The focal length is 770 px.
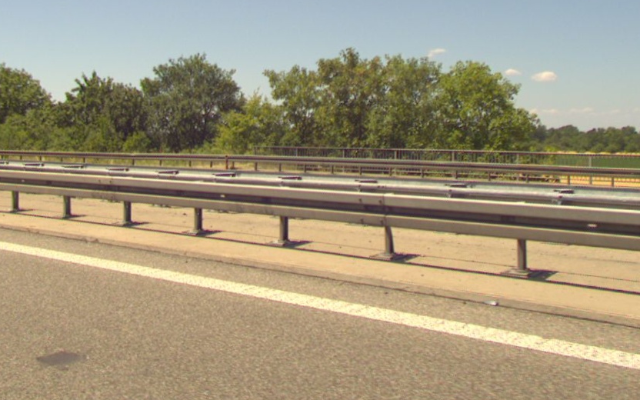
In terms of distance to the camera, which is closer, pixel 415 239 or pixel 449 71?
pixel 415 239

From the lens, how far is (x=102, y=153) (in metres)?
45.8

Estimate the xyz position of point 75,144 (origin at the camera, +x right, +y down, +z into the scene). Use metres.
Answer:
(-15.23, -3.31, 46.49)

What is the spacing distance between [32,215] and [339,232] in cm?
496

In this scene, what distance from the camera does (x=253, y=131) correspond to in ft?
132

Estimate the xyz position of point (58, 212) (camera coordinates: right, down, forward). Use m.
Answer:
(-4.10, 0.21, 11.71)

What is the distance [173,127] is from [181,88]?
408 centimetres

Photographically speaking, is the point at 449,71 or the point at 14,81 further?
the point at 14,81

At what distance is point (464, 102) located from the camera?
32.7m

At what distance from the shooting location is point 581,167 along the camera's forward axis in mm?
26616

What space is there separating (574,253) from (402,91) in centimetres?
2684

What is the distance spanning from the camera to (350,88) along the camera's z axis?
3531 centimetres

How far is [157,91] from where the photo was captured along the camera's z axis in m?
47.1

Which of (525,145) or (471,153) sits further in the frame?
(525,145)

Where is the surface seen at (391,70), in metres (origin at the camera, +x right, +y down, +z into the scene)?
(3.17, -5.62, 34.38)

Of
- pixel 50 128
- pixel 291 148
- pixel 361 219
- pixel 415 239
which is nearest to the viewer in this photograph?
pixel 361 219

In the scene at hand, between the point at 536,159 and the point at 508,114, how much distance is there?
2.71m

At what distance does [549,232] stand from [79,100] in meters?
50.0

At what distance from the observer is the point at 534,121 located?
32.6m

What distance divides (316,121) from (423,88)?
1097cm

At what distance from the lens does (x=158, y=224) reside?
1021 centimetres

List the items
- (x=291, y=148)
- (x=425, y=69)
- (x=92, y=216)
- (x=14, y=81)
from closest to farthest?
(x=92, y=216)
(x=425, y=69)
(x=291, y=148)
(x=14, y=81)

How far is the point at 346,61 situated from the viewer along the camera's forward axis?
3572 cm
